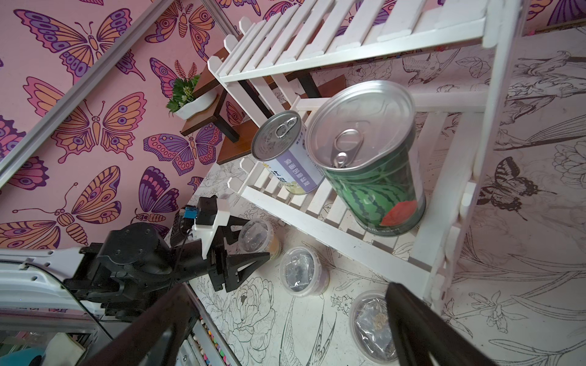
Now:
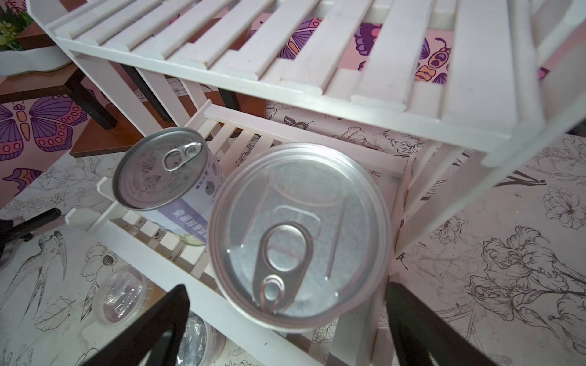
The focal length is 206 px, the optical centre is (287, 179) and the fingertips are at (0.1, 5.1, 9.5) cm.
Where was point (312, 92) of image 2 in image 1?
[354, 47]
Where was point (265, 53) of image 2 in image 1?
[327, 36]
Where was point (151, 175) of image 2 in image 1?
[270, 142]
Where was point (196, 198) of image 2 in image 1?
[297, 151]
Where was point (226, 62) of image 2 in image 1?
[305, 52]
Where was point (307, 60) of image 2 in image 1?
[352, 29]
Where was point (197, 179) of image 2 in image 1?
[296, 137]
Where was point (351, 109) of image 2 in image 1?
[379, 46]
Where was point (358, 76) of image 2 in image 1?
[383, 25]
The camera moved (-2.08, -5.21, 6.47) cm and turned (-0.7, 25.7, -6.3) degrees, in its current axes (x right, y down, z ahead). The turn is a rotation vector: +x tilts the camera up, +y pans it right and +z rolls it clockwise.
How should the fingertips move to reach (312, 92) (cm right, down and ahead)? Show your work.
Same point in image 1: (354, 47)
Lens distortion: small
With the camera's turn undone = (354, 47) rotated by (0.7, -25.7, 6.3) degrees = (273, 54)
Shift in x = 273 − 312 = -39 px
Pixels from centre = 273 − 287 = -14 px
Depth = (focal length × move right − pixels from centre × move ahead) ÷ shift = (206 × (-2.08) − (-14) × 6.47) ÷ (-39) = (-428.48 − (-90.58)) ÷ (-39) = -337.9 ÷ (-39) = 8.7 cm
Right of the camera ≈ 1.0 cm
Down from the camera ≈ -3.4 cm
Offset = (right, down, depth) − fingertips = (1.0, -3.4, 8.7) − (0.1, 5.1, 9.5) = (0.9, -8.5, -0.8) cm
Between the fingers? no
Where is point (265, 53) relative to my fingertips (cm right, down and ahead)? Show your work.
Same point in image 1: (327, 36)
Lens distortion: small, but non-square pixels can throw off triangulation
Depth by eye ≈ 10.0 cm
Right of the camera ≈ -1.1 cm
Down from the camera ≈ -5.7 cm
Offset = (right, down, depth) − fingertips = (-1.1, -5.7, 10.0) − (0.1, 5.1, 9.5) = (-1.2, -10.8, 0.5) cm
Between the fingers? no
